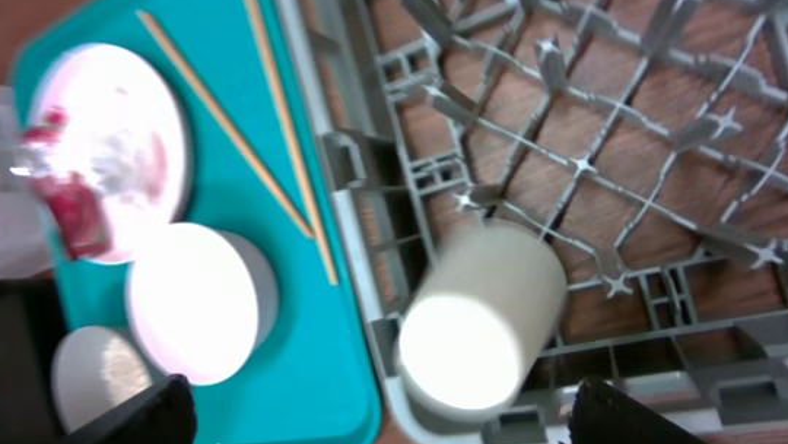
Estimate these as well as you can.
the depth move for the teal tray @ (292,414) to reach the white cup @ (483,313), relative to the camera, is closer
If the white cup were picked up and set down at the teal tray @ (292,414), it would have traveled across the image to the left.
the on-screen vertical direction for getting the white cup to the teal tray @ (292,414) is down
